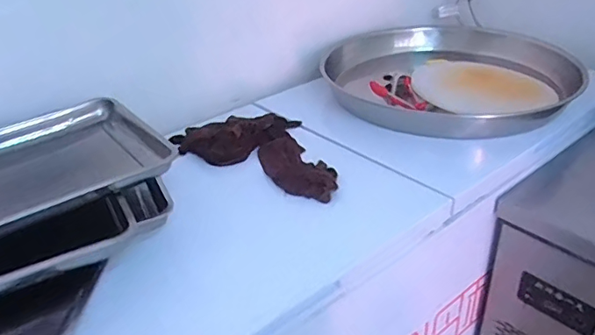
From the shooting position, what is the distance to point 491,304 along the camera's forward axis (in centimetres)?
129.0

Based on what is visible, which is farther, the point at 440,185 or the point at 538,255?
the point at 440,185

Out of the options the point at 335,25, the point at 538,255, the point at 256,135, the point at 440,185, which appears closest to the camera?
the point at 538,255

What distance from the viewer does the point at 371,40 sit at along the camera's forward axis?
64.21 inches

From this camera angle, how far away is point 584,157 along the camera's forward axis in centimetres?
130.9

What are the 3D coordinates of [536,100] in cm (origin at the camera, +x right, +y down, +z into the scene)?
(68.4, -19.2, 145.4)

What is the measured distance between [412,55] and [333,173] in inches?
27.17

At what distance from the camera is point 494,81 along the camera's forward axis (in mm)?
1508

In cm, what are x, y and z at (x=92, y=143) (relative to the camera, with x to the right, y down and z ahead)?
(-40.1, -4.7, 99.5)

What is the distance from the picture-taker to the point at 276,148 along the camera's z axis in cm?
123.7

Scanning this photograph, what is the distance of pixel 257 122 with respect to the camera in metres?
1.29

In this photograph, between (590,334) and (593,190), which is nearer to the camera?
(590,334)

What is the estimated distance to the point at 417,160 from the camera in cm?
145.8

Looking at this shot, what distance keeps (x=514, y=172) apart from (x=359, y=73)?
605mm

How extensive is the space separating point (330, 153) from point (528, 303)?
23.03 inches

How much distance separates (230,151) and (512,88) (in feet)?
2.82

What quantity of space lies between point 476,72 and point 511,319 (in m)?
0.71

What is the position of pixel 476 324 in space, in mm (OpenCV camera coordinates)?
(466, 409, 1322)

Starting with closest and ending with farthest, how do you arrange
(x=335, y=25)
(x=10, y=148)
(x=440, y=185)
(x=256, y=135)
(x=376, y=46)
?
(x=10, y=148), (x=256, y=135), (x=440, y=185), (x=376, y=46), (x=335, y=25)

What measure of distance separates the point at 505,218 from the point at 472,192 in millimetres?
267

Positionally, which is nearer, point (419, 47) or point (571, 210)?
point (571, 210)

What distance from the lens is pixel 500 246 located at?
1200 mm

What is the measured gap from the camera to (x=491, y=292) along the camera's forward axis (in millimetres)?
1283
